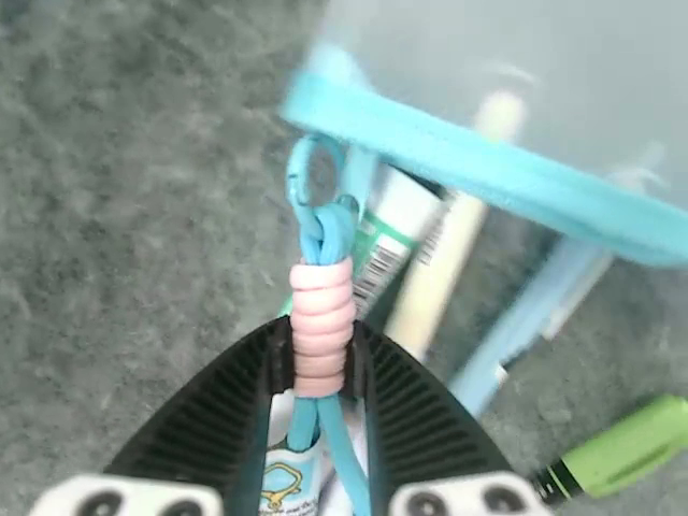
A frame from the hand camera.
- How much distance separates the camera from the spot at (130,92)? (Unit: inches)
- 5 inches
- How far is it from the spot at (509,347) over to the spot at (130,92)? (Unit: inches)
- 5 inches
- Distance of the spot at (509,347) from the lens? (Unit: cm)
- 14 centimetres
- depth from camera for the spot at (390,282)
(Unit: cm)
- 14 centimetres
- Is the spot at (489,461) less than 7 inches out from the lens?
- yes
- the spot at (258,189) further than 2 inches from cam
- yes
